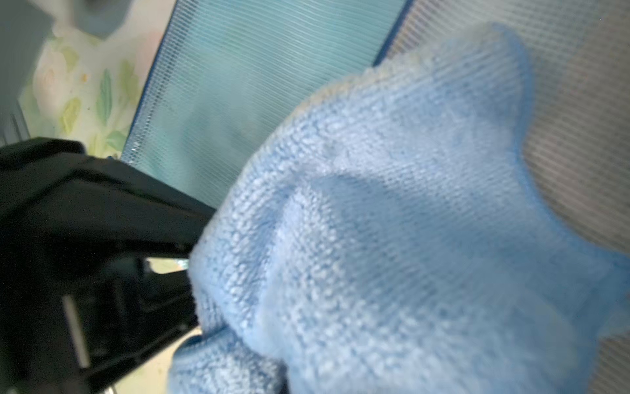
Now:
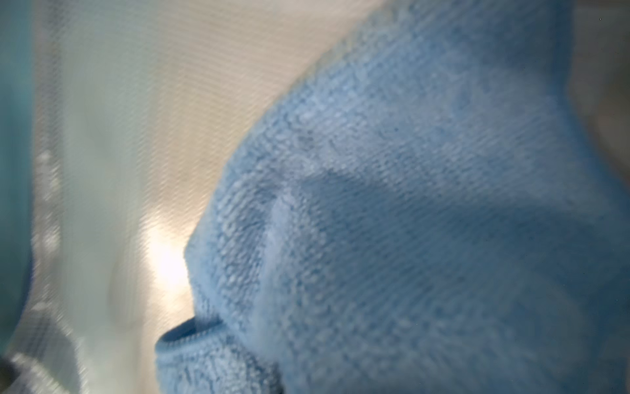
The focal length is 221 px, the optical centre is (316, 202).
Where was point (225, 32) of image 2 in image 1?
out of view
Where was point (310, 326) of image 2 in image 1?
moved
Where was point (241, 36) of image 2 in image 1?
out of view
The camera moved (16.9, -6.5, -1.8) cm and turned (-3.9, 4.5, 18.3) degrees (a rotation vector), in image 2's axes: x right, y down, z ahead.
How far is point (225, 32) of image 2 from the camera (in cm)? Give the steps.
In image 1: out of view, so can't triangulate
Estimated depth: about 9.2 cm
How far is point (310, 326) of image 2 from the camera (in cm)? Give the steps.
In image 1: it moved, so can't triangulate
Estimated depth: about 7.7 cm
